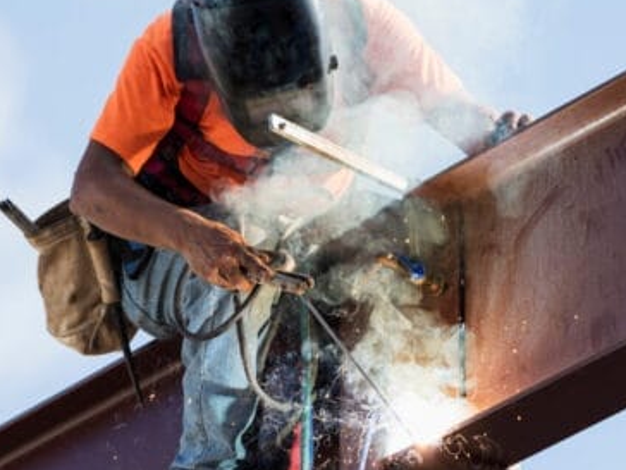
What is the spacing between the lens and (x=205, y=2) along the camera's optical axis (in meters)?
9.59

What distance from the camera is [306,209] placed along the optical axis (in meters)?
9.92

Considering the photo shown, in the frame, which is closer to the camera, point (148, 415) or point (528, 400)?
point (528, 400)

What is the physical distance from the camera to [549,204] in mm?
9697

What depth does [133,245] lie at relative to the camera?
10.5 metres

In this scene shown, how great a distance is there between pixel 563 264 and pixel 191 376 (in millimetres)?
1022

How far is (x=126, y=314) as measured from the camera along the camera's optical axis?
10647 mm

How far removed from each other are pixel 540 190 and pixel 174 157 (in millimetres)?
913

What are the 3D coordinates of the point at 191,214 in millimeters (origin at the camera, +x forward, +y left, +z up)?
(9748, 258, 44)

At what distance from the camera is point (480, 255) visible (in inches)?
389

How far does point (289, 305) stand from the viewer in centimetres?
1000

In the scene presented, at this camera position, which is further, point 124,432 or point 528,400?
point 124,432

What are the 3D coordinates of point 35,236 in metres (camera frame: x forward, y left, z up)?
(10.61, 0.64, 0.00)

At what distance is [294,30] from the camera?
9.50 metres

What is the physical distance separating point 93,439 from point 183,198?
1341 millimetres

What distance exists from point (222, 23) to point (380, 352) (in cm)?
80

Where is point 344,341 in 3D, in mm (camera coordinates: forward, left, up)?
(9907, -69, -231)

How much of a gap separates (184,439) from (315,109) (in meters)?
0.92

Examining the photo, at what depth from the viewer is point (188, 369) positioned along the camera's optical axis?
33.5ft

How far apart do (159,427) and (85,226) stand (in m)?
0.74
